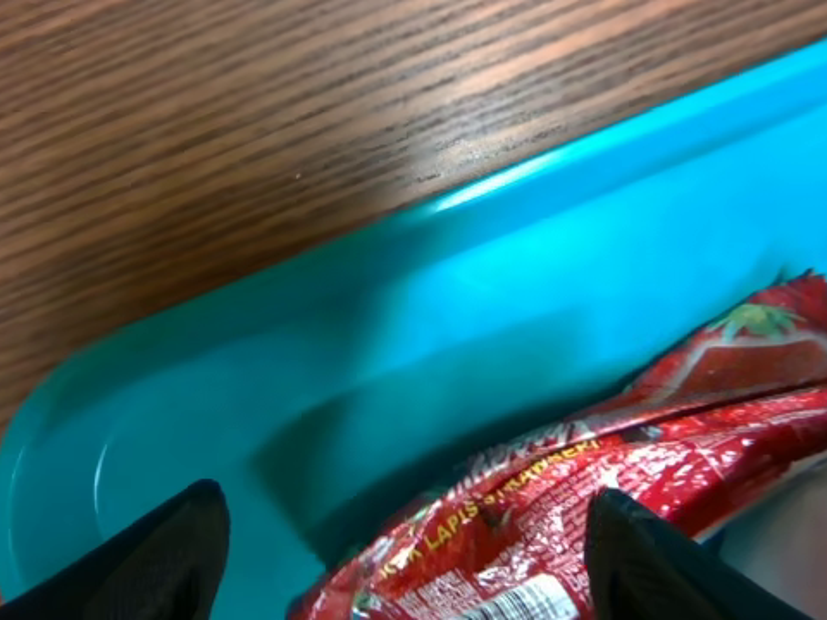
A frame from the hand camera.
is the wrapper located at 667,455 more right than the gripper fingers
yes
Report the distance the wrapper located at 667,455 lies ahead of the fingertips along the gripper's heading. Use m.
0.027
